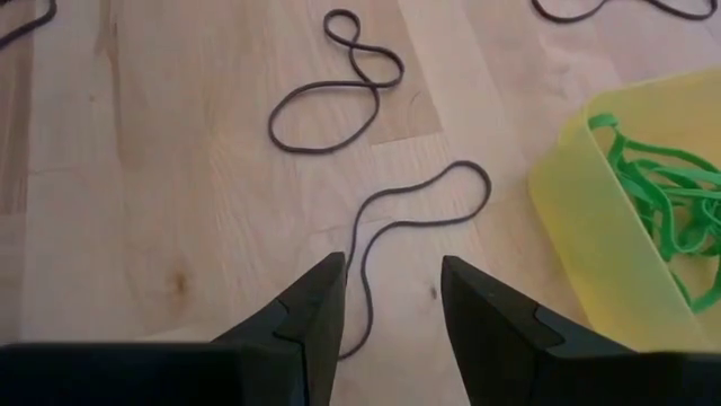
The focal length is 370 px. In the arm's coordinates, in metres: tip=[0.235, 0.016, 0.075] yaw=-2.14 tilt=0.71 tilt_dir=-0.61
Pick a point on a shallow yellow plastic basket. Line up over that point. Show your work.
Shallow yellow plastic basket: pixel (667, 112)
Where the gripper would land: (377, 298)
Offset right in the picture ≈ 0.163 m
Offset up in the picture ≈ 0.101 m
Picture right, in the arm's axes = (cos(yaw), sin(yaw)) = (cos(-2.14), sin(-2.14)) = (-0.539, -0.842)
Picture up, in the arm's axes = (-sin(yaw), cos(yaw)) = (0.842, -0.539)
Move = offset right × picture right + offset up × picture up = 0.163 × (-0.539, -0.842) + 0.101 × (0.842, -0.539) = (-0.003, -0.192) m
Target = tip + move = (0.235, 0.016) + (-0.003, -0.192) = (0.232, -0.176) m
Distance to move = √((-0.003)² + (-0.192)²) = 0.192 m
Lined up already (within 0.02 m)? 0.192 ≥ 0.02, so no
